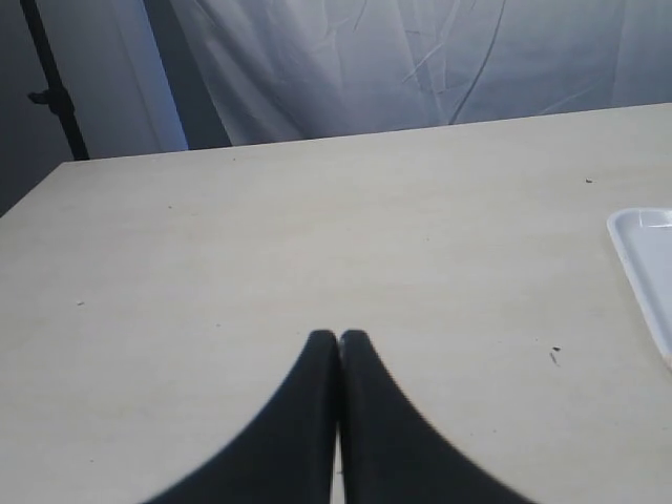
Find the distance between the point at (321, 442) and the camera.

Maybe 2.9 inches.

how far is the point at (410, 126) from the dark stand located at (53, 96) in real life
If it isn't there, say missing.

I'd say 20.7 inches.

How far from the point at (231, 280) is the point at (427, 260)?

Just about 6.5 inches.

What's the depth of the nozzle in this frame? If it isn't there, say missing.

missing

